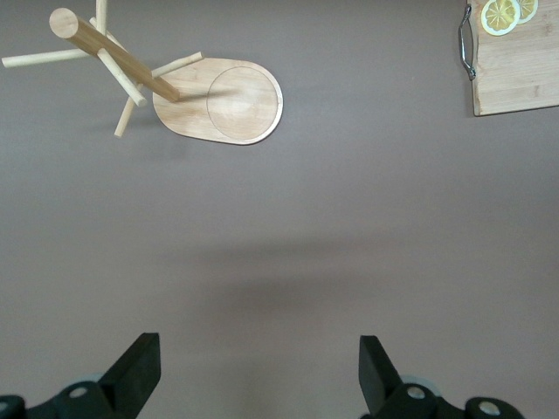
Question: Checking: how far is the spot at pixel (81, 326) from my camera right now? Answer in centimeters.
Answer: 62.8 cm.

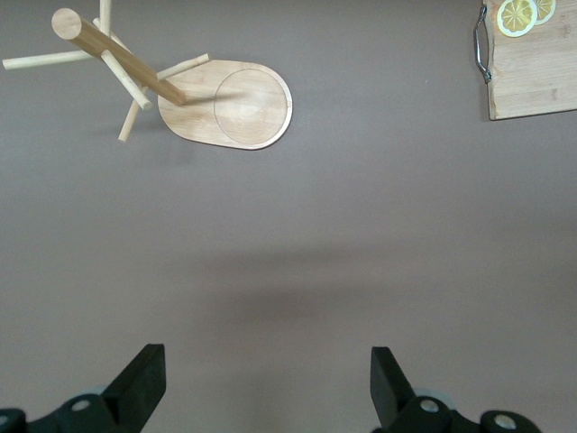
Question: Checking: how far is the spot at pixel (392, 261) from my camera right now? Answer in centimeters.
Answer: 60.8 cm.

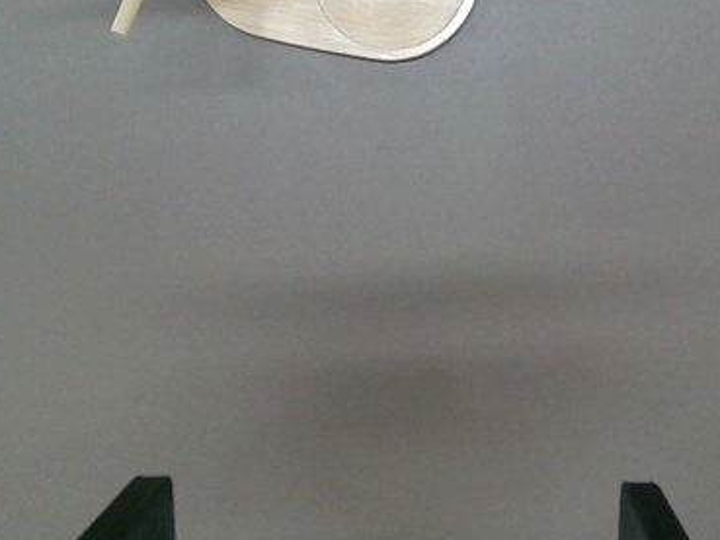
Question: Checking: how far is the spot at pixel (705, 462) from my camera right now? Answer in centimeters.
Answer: 61.2 cm.

